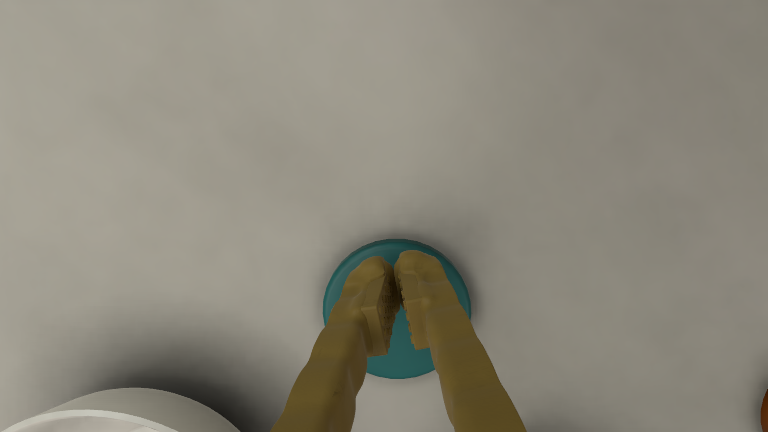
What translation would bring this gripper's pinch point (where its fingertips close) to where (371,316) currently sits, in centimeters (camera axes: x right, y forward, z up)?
(-0.9, -3.6, -0.4)

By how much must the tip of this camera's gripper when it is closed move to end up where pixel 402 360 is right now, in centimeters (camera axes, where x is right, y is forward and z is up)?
(0.4, 4.1, -4.5)

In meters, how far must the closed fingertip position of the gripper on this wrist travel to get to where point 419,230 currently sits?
0.040

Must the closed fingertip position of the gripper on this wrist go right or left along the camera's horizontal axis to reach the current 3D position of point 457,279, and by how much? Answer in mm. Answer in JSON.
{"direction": "right", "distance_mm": 30}

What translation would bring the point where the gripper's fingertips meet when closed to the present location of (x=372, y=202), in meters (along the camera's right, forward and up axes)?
(-0.011, 0.030, 0.034)

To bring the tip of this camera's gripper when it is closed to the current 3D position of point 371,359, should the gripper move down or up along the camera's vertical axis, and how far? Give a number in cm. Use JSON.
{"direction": "down", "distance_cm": 4.5}

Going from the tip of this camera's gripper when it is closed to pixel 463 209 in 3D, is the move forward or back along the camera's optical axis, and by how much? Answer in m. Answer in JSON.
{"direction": "forward", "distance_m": 0.029}

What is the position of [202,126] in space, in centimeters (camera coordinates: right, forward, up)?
(-8.5, 19.6, 4.2)

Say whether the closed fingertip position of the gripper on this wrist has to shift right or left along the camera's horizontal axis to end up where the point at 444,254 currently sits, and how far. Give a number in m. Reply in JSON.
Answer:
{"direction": "right", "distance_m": 0.024}

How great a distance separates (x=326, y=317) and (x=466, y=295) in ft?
0.228

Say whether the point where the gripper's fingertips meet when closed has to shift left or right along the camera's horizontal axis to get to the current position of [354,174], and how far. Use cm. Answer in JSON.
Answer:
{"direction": "left", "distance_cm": 1.9}

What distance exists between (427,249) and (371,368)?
2.71 inches

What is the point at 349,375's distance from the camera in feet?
0.361

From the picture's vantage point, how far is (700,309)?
0.207 meters

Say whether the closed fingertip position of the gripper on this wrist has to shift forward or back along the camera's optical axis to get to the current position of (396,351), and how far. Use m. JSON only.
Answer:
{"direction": "forward", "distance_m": 0.040}

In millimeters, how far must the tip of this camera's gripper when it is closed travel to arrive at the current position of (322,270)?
54

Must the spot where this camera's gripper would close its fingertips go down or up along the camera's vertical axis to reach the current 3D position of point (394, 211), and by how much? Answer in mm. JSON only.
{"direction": "up", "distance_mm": 30}

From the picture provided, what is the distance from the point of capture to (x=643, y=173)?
0.633 ft

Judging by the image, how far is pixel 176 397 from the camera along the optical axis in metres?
0.202

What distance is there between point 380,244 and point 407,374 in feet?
0.229
